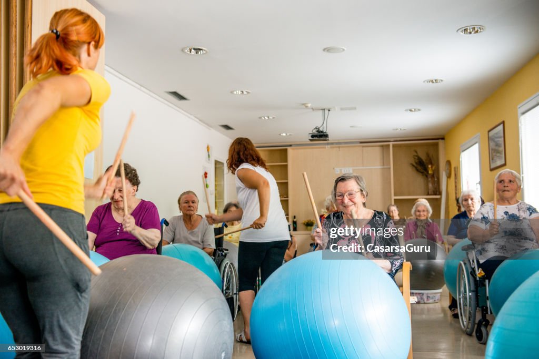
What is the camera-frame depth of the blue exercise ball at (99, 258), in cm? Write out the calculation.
Opposite edges: (90, 251), (108, 262)
Actual size across the line of sight ≈ 11.0 cm
Apparent size = √((108 − 90)² + (262 − 251)²) = 21 px
Focal length ≈ 500 px
Depth = focal length × actual size / apparent size = 500 × 11.0 / 21 = 261.9 cm
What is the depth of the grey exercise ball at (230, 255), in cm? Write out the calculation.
Opposite edges: (236, 243), (236, 269)
Actual size across the line of sight ≈ 25.3 cm
Apparent size = 269 − 243 = 26 px
Depth = focal length × actual size / apparent size = 500 × 25.3 / 26 = 486.5 cm
